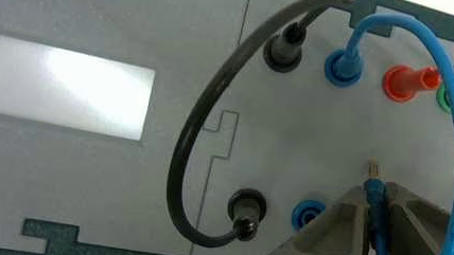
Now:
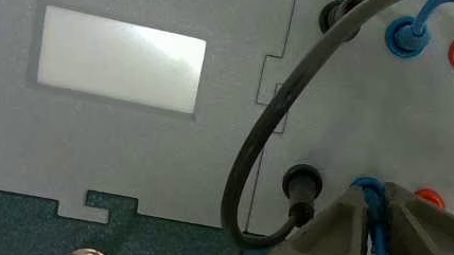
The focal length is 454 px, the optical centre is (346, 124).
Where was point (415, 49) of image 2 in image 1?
[351, 76]
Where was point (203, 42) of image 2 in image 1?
[152, 72]
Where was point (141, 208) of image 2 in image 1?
[82, 237]
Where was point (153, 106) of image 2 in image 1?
[99, 132]
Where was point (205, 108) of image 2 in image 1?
[152, 135]
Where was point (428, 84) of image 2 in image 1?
[364, 111]
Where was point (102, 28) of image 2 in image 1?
[52, 57]
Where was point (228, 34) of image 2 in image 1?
[177, 65]
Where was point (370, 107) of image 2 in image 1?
[312, 133]
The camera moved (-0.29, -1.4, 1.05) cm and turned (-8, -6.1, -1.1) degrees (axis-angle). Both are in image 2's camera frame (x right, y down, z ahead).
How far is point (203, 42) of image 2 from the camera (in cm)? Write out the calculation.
In image 1: (152, 72)
Lens distortion: small
With the camera's turn undone = (152, 72) rotated by (8, 6.1, 1.1) degrees = (204, 6)
Disparity in y = 6 − 42 = -36 px
Pixels from centre = 6 − 124 = -118 px
Depth = (focal length × move down − pixels from centre × move ahead) ÷ disparity = (454 × (-1.4) − (-118) × 1.05) ÷ (-36) = (-635.6 − (-123.9)) ÷ (-36) = -511.7 ÷ (-36) = 14.2 cm
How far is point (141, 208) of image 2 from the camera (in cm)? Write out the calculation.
In image 1: (82, 237)
Lens distortion: small
With the camera's turn undone = (82, 237) rotated by (8, 6.1, 1.1) degrees = (147, 163)
Disparity in y = 163 − 208 = -45 px
Pixels from centre = 163 − 124 = 39 px
Depth = (focal length × move down − pixels from centre × move ahead) ÷ disparity = (454 × (-1.4) − 39 × 1.05) ÷ (-45) = (-635.6 − 40.95) ÷ (-45) = -676.55 ÷ (-45) = 15.0 cm
